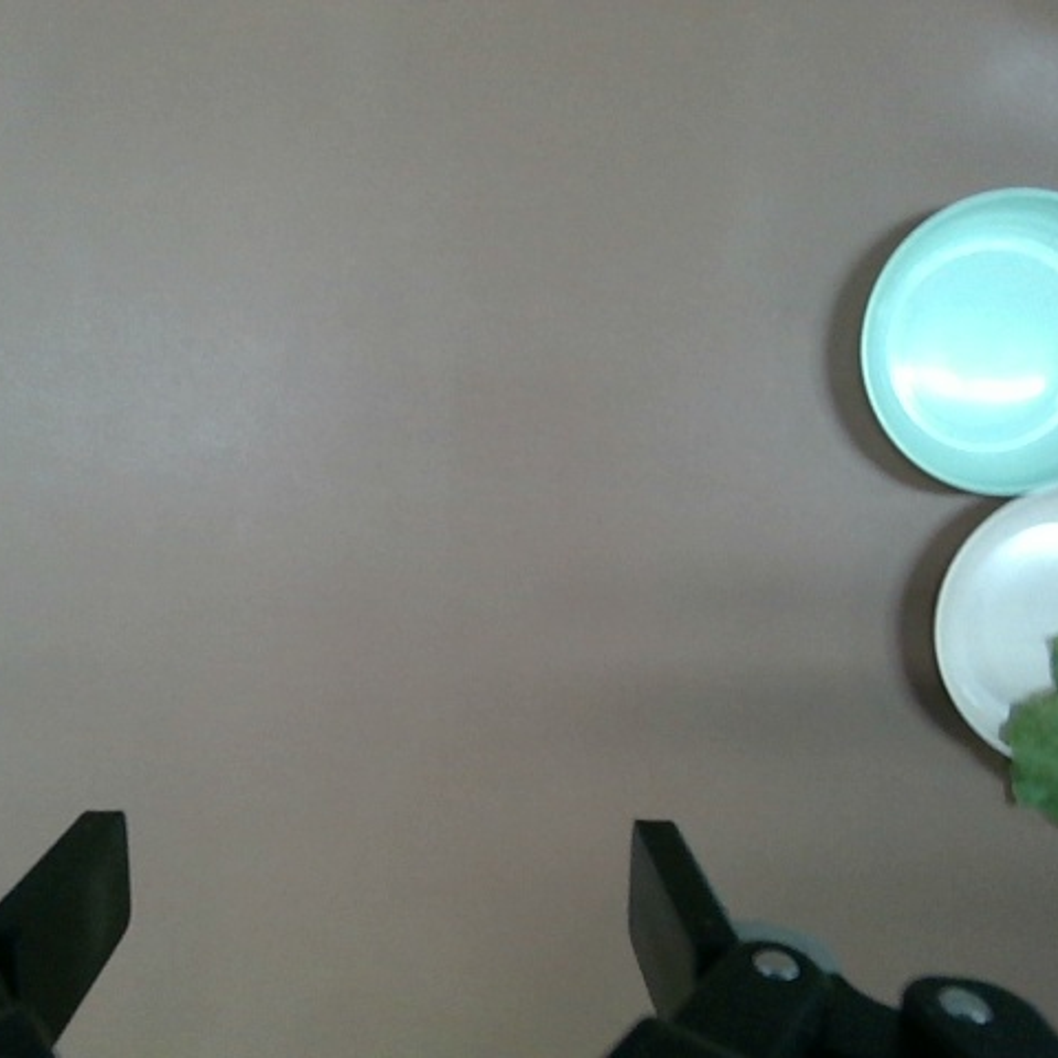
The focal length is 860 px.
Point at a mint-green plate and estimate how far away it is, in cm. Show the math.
Location: (997, 325)
Edges: (997, 190), (997, 494)
Size in pixels = 494 - 190 = 304 px
Physical size ≈ 20.0 cm
Depth = focal length · physical size / size in pixels = 860 · 20.0 / 304 = 56.6 cm
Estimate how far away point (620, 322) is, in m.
0.59
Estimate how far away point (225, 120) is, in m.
0.59
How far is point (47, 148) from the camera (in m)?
0.59
